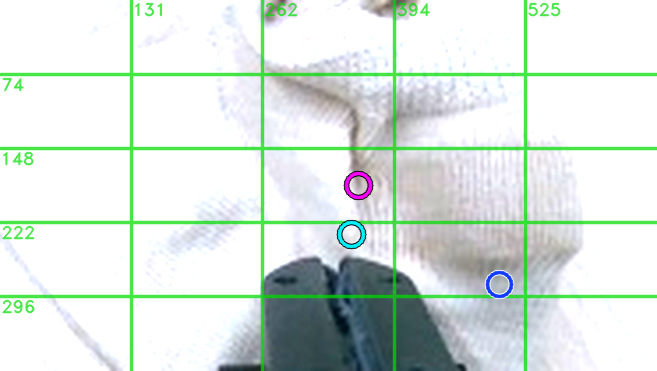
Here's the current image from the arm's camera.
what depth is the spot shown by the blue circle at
9.8 cm
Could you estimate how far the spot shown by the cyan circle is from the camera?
10.2 cm
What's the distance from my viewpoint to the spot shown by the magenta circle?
10.4 cm
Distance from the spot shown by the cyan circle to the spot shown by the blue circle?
2.0 cm
